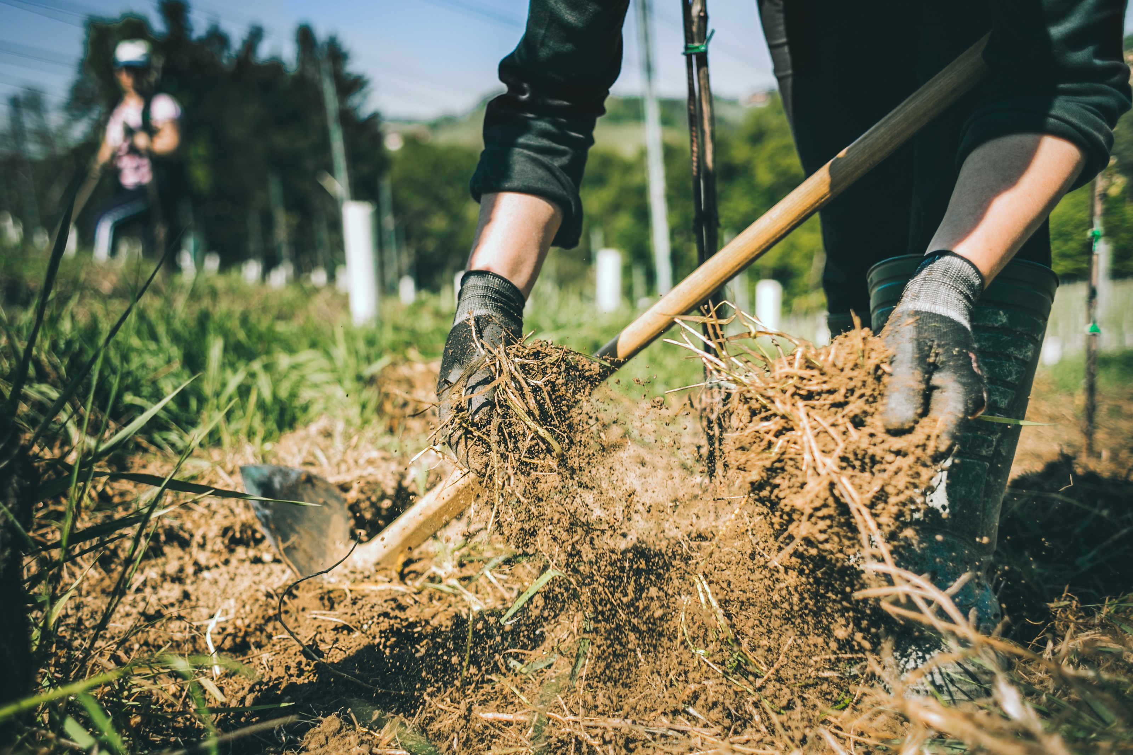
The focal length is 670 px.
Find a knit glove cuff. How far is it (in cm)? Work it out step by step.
Location: (943, 287)
Opposite edges: (901, 298), (983, 279)
Span in pixels = √((983 - 901)² + (298 - 279)²) = 84 px
Physical span ≈ 7.6 cm
Depth = focal length · physical span / span in pixels = 670 · 7.6 / 84 = 60.6 cm
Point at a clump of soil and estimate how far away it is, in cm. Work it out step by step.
Location: (825, 447)
Opposite edges: (734, 345), (879, 558)
Span in pixels = √((879 - 734)² + (558 - 345)²) = 258 px
Physical span ≈ 21.8 cm
Depth = focal length · physical span / span in pixels = 670 · 21.8 / 258 = 56.6 cm
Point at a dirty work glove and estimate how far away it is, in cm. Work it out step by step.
Location: (936, 351)
Opposite edges: (936, 455), (943, 251)
Span in pixels = √((943 - 936)² + (455 - 251)²) = 204 px
Physical span ≈ 17.6 cm
Depth = focal length · physical span / span in pixels = 670 · 17.6 / 204 = 57.8 cm
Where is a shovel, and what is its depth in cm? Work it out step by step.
Location: (640, 331)
Opposite edges: (295, 568), (986, 70)
Span in pixels = √((986 - 295)² + (568 - 70)²) = 852 px
Physical span ≈ 94.0 cm
Depth = focal length · physical span / span in pixels = 670 · 94.0 / 852 = 73.9 cm
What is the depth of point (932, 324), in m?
0.588
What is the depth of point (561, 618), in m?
0.733
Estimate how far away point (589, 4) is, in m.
0.716
